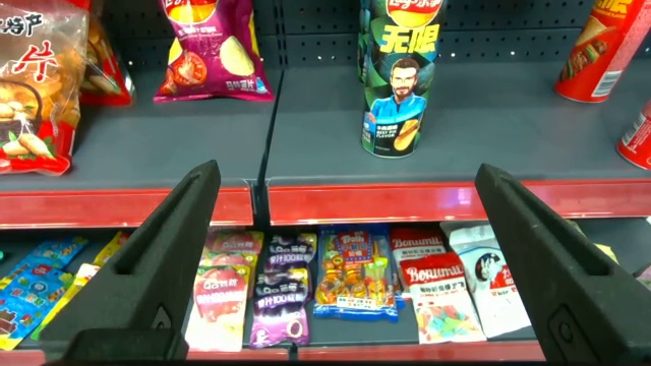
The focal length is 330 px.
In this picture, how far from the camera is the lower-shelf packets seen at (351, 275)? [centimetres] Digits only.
66
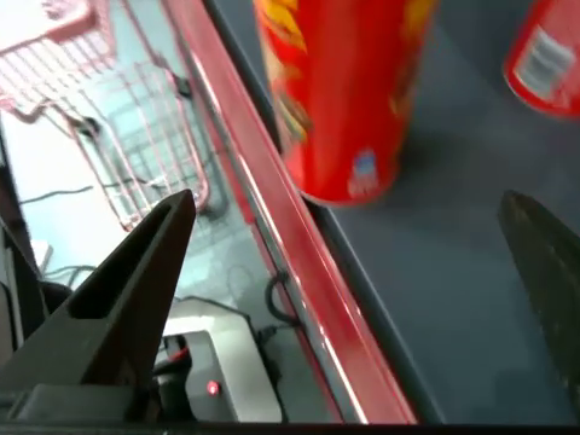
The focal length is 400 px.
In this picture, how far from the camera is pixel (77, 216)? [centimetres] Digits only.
131
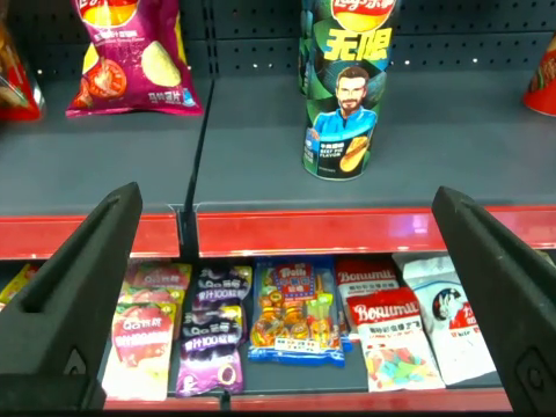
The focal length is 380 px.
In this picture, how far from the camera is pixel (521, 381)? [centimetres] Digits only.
9
